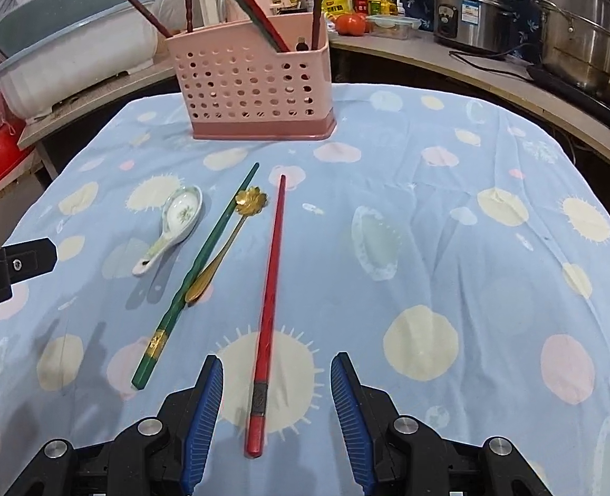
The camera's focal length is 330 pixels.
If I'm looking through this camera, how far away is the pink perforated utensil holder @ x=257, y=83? 33.1 cm
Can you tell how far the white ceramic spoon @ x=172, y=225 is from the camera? 26.5 cm
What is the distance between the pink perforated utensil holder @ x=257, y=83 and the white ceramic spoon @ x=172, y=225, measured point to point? 18.9 cm
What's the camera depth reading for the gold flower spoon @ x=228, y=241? 25.0 cm
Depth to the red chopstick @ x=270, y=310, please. 19.8 cm
